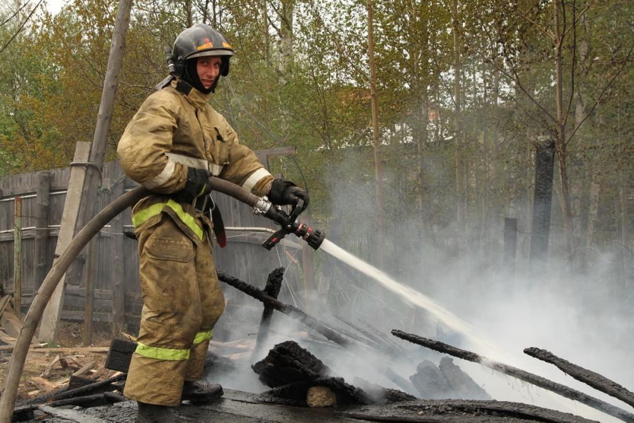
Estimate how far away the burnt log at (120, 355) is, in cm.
401.2
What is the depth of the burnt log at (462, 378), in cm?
357.4
